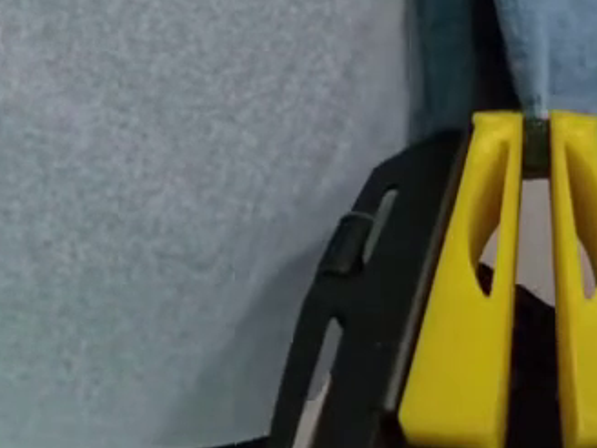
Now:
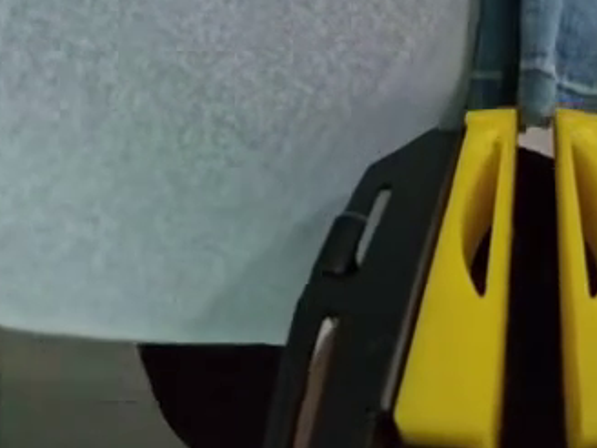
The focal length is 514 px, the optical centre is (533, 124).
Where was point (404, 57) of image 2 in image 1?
[345, 145]
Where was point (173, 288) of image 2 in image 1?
[154, 411]
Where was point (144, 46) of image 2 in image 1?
[75, 198]
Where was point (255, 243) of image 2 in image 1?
[224, 356]
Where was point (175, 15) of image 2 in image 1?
[99, 160]
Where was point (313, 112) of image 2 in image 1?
[257, 222]
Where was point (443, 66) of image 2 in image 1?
[389, 143]
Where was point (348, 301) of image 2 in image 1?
on the gripper
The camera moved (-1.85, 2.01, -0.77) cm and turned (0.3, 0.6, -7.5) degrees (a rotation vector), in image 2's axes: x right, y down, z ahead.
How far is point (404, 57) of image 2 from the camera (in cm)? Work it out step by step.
Same point in image 1: (345, 145)
Lens distortion: too large to triangulate
Depth ≈ 15.4 cm
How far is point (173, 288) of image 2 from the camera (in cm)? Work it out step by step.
Same point in image 1: (154, 411)
Lens distortion: too large to triangulate
Depth ≈ 10.3 cm
